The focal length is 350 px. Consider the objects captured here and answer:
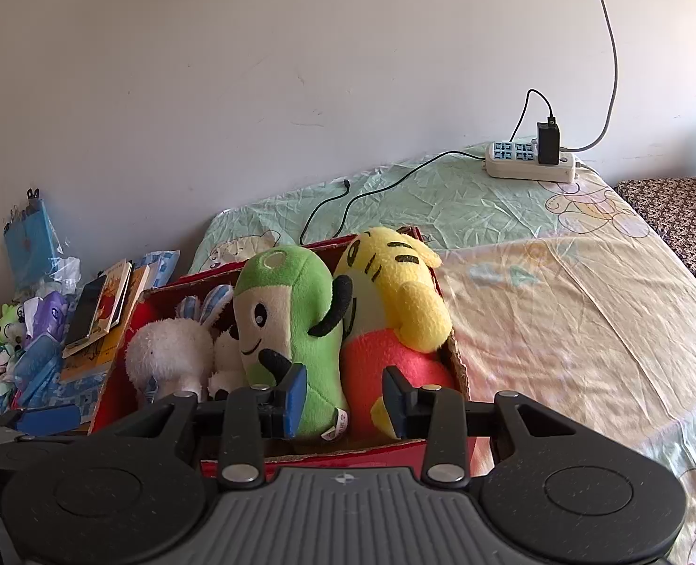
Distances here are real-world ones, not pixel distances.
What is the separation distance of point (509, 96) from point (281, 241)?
22.10 inches

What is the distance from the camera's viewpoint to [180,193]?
70.4cm

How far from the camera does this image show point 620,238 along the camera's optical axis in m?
0.41

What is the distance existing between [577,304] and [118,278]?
78.1 centimetres

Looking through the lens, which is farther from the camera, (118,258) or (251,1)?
(118,258)

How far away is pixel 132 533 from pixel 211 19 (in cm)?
71.7

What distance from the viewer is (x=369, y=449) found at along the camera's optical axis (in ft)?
0.57

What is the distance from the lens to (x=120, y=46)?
0.47 m

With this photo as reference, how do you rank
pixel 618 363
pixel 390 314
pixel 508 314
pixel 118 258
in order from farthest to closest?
pixel 118 258, pixel 508 314, pixel 618 363, pixel 390 314

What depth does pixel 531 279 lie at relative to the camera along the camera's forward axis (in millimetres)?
403

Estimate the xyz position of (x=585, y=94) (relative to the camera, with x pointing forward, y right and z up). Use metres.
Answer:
(0.596, 0.556, 0.445)

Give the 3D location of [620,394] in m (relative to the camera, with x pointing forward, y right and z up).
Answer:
(0.264, 0.276, -0.112)

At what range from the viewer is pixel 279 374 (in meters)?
0.18

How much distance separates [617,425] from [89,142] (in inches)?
39.78

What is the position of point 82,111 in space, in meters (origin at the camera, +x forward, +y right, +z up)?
(0.533, -0.577, 0.376)

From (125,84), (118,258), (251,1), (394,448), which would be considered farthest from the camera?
(118,258)

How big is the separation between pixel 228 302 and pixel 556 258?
0.41 metres

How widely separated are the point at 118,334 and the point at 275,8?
2.104ft

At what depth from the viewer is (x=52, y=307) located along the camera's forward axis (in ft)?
2.00

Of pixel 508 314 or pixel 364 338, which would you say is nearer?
pixel 364 338

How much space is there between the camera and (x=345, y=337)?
0.25 m

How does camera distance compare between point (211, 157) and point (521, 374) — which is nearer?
point (521, 374)

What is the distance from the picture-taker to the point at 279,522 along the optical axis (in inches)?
1.75
